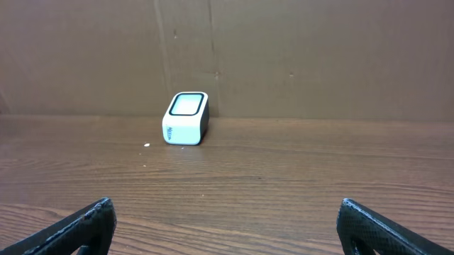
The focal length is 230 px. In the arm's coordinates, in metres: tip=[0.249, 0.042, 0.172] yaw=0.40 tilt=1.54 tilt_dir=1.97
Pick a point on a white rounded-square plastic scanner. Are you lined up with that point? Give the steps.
White rounded-square plastic scanner: at (186, 117)
Where the gripper would land if lowered straight down: below the picture
Error right in the picture: about -0.098 m
Error up in the picture: about 0.404 m
Picture right, in the arm's axes = (cos(yaw), sin(yaw)) = (cos(0.40), sin(0.40)) = (0.921, 0.389)
Picture up, in the arm's axes = (-sin(yaw), cos(yaw)) = (-0.389, 0.921)
Move = error right * picture right + error up * picture up = -0.098 * (0.921, 0.389) + 0.404 * (-0.389, 0.921) = (-0.247, 0.334) m
New position = tip + move = (0.249, 0.042) + (-0.247, 0.334) = (0.002, 0.376) m
Length of the move = sqrt((-0.247)^2 + 0.334^2) = 0.415 m
Lined up (within 0.02 m)? 0.415 >= 0.02, so no
